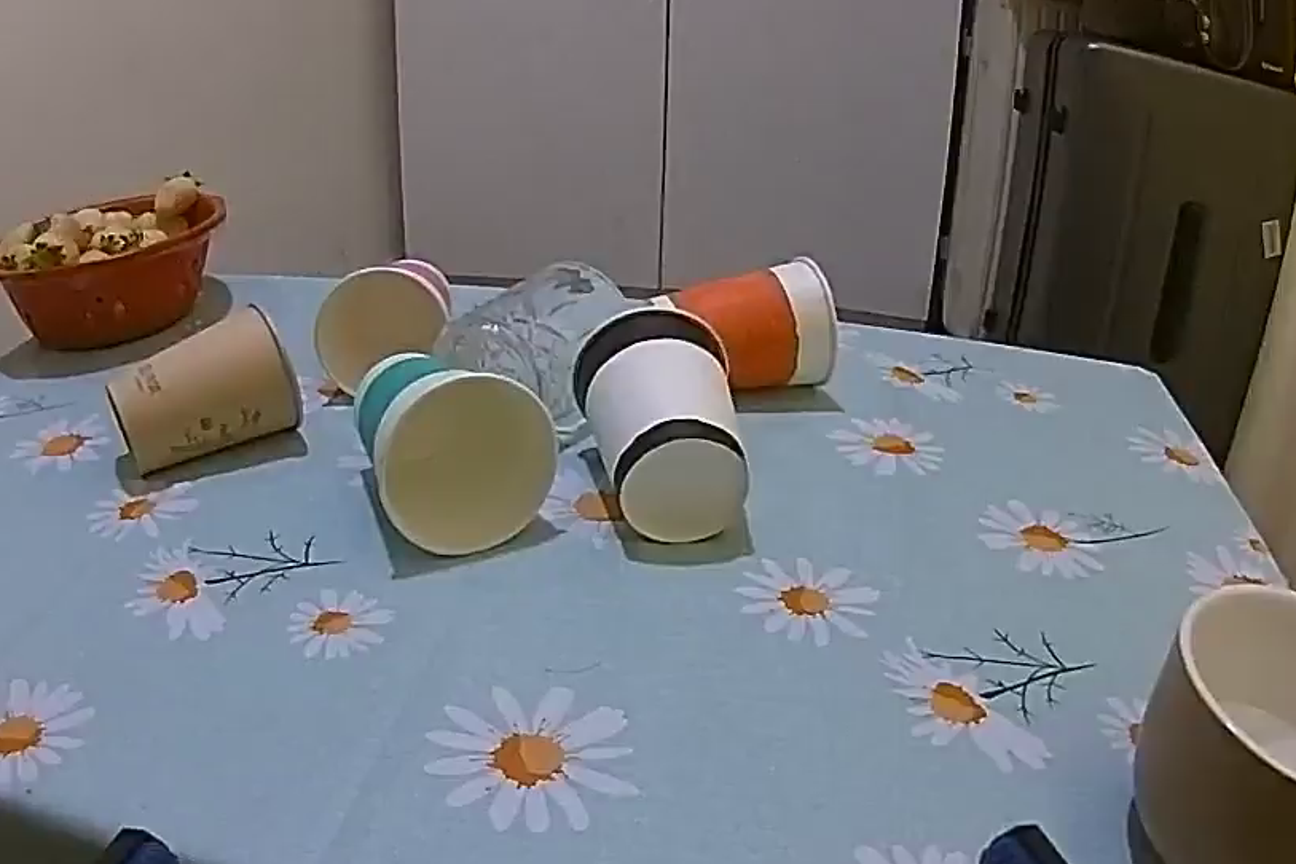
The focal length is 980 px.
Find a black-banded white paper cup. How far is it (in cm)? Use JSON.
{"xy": [649, 372], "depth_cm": 40.9}
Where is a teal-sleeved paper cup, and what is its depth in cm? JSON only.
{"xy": [464, 443], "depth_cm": 38.3}
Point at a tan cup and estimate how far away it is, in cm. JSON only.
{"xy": [1234, 818], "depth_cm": 21.5}
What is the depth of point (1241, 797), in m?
0.211
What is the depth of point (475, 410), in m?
0.378
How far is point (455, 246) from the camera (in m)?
1.822
